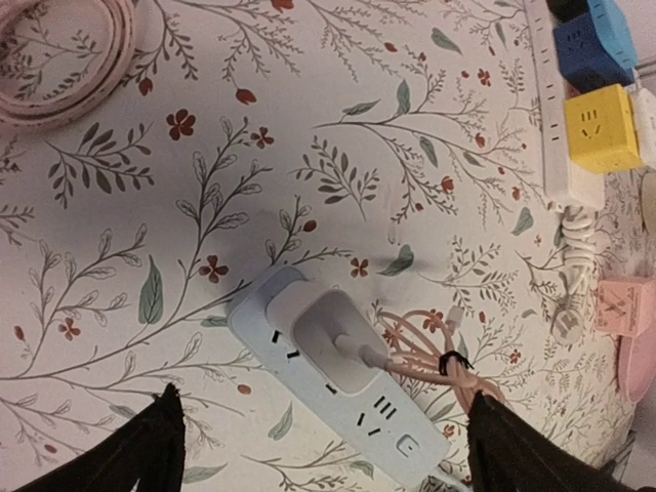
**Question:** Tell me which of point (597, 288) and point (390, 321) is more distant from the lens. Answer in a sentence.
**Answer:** Point (597, 288) is deeper.

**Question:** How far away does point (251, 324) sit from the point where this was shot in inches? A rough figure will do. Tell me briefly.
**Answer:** 6 in from the camera.

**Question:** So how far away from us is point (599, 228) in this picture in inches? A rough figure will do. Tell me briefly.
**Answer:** Maybe 12 in.

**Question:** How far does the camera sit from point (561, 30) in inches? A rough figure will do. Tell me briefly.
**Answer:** Roughly 9 in from the viewpoint.

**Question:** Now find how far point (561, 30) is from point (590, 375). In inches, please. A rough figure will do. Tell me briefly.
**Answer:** Estimated: 15 in.

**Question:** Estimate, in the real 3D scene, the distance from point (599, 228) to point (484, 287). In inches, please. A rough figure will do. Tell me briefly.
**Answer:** ~9 in

